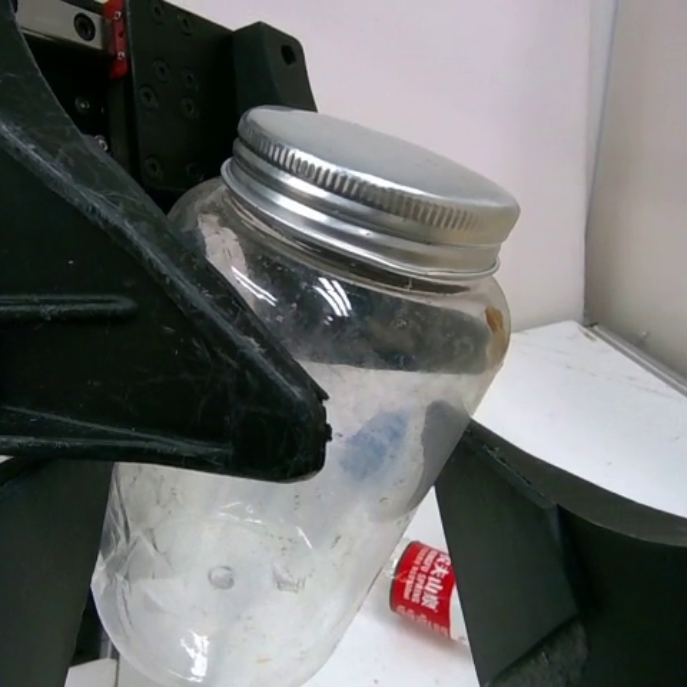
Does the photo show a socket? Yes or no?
no
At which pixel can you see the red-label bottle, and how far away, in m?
(425, 590), 0.46 m
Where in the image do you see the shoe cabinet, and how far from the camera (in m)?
I can't tell, because I don't see any shoe cabinet.
